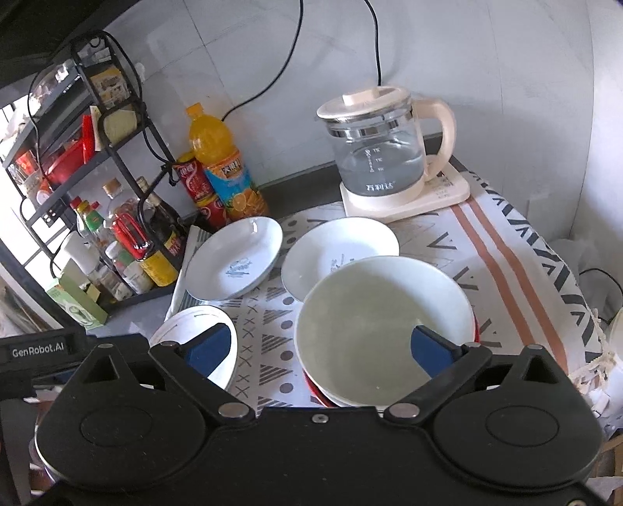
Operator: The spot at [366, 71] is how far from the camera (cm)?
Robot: 46.4 centimeters.
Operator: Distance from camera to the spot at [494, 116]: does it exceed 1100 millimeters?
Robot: No.
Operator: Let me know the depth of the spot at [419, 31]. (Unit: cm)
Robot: 40.3 centimeters.
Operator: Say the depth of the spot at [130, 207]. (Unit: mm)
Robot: 438 millimeters.
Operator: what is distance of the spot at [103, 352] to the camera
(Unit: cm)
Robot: 6.9 centimeters.
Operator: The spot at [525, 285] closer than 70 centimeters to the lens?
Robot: Yes.
